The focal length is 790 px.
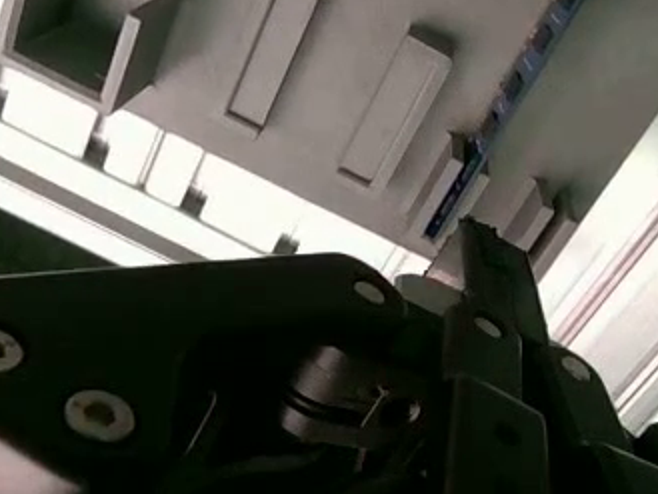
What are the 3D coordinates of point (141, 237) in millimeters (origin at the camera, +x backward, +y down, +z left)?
(-331, -3, 75)

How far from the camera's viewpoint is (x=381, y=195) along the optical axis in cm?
29.7

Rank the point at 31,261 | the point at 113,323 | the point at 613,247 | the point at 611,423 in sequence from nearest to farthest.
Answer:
the point at 113,323
the point at 611,423
the point at 613,247
the point at 31,261

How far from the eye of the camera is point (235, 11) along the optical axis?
0.28 metres

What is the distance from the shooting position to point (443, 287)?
0.457 feet

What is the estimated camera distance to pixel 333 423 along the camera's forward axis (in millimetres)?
108

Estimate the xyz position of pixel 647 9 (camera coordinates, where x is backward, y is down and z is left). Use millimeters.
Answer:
(-256, -78, -104)

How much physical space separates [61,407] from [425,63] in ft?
0.69

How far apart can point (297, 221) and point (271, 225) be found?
11 mm

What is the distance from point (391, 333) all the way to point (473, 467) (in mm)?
32

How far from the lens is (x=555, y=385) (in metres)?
0.11

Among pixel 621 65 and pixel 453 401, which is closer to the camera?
pixel 453 401

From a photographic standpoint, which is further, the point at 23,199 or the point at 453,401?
the point at 23,199

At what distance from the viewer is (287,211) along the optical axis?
1.032ft

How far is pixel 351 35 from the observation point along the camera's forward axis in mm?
274

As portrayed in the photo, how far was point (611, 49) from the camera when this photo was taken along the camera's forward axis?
0.26 meters

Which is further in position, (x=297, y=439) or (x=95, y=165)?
(x=95, y=165)

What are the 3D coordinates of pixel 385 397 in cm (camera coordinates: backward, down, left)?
(-10.9, 2.1, -0.8)

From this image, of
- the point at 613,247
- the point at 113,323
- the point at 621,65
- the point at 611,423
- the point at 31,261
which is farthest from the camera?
the point at 31,261

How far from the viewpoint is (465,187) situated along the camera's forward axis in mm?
267

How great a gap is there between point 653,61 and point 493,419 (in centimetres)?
20.9

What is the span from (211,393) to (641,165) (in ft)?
0.76

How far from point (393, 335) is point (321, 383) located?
0.041ft
